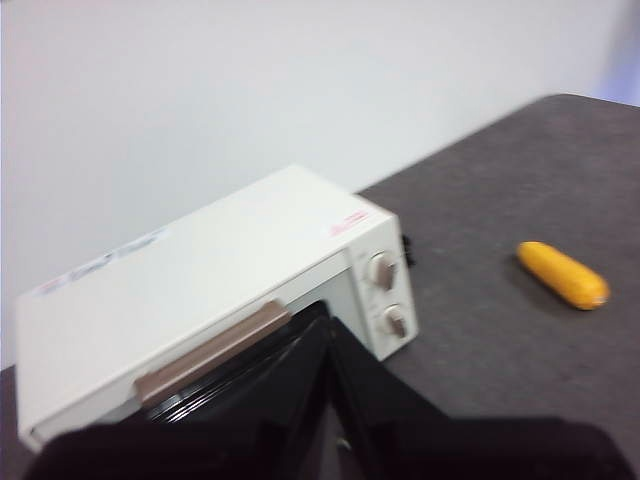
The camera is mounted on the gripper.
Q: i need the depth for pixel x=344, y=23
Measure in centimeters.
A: Approximately 76.4 cm.
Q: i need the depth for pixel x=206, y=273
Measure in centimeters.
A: Approximately 44.7 cm.
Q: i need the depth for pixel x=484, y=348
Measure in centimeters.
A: Approximately 54.3 cm.
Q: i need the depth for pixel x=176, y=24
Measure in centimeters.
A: Approximately 64.9 cm.
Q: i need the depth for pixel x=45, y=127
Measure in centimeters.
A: Approximately 62.3 cm.
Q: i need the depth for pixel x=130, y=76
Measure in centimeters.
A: Approximately 64.7 cm.
